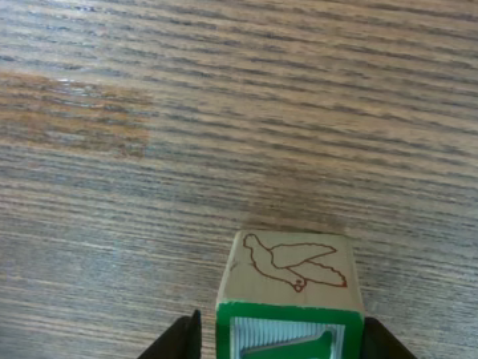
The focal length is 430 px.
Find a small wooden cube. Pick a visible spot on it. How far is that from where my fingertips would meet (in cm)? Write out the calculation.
Where the fingertips would meet: at (277, 338), depth ≈ 9.5 cm
Small wooden cube: at (290, 299), depth ≈ 8.6 cm
Ahead = object depth - fingertip depth = 8.6 - 9.5 = -0.9 cm
Right of the fingertips ≈ 0.2 cm
Down from the fingertips ≈ -1.1 cm
Total distance = √(ahead² + right² + down²) = √((-0.9)² + 0.2² + (-1.1)²) = 1.4 cm
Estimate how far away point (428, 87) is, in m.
0.096
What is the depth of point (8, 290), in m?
0.125
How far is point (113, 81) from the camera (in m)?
0.100
